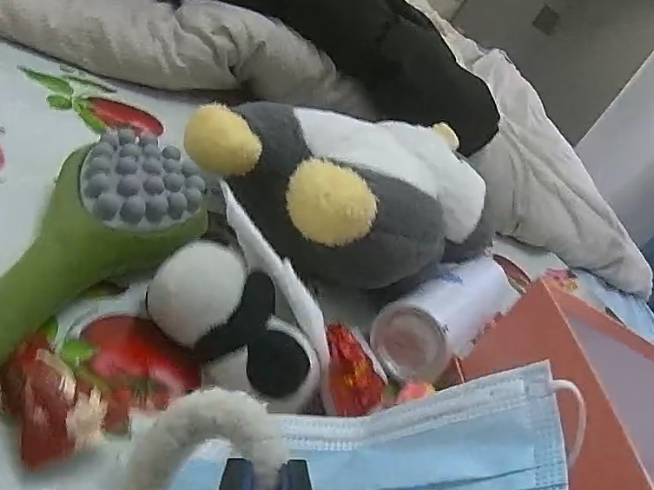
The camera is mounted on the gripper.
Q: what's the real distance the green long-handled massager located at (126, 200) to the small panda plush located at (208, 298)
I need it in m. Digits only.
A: 0.078
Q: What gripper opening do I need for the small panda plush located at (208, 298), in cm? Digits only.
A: 5.4
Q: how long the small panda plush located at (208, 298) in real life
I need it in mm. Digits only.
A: 106
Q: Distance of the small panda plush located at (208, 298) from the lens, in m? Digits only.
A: 0.339
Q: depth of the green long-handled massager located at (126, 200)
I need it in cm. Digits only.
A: 36.0
